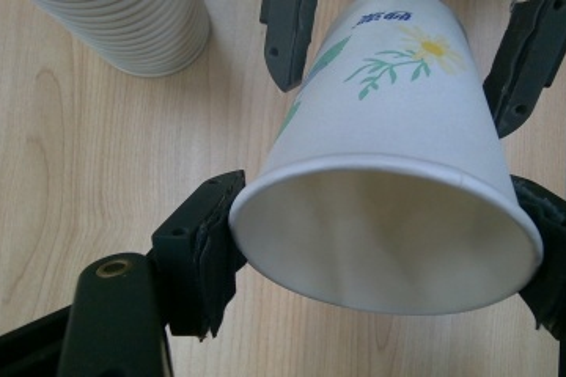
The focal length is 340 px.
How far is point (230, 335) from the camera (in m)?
0.210
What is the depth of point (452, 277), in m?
0.090
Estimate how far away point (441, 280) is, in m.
0.092
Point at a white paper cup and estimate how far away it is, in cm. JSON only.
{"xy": [395, 154], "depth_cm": 5.5}
